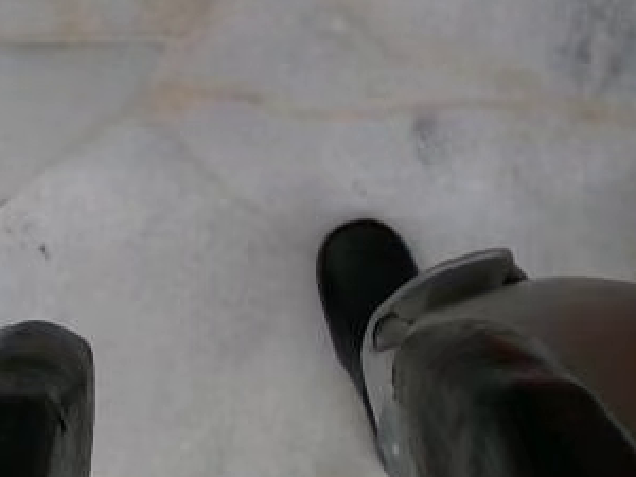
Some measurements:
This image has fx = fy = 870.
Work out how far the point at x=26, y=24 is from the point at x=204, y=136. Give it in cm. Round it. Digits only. 15
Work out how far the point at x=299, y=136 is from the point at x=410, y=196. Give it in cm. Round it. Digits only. 9
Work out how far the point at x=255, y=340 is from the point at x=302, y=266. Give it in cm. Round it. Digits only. 6
